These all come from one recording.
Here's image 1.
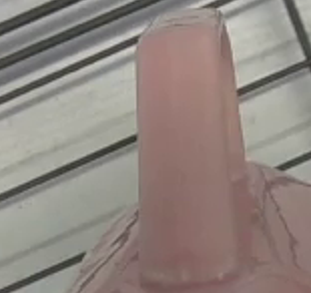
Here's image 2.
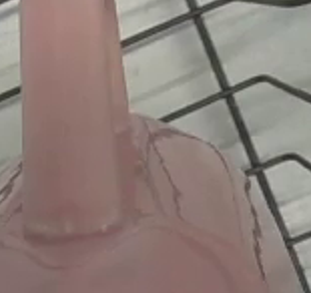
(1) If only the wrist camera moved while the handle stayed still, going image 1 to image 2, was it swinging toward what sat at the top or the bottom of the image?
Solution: the bottom
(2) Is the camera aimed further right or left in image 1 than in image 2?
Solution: left
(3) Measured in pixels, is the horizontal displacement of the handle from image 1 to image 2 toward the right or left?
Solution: left
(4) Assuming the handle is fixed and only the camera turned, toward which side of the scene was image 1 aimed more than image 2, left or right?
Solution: left
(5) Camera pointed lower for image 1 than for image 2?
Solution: no
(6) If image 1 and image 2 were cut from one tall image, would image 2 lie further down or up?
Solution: down
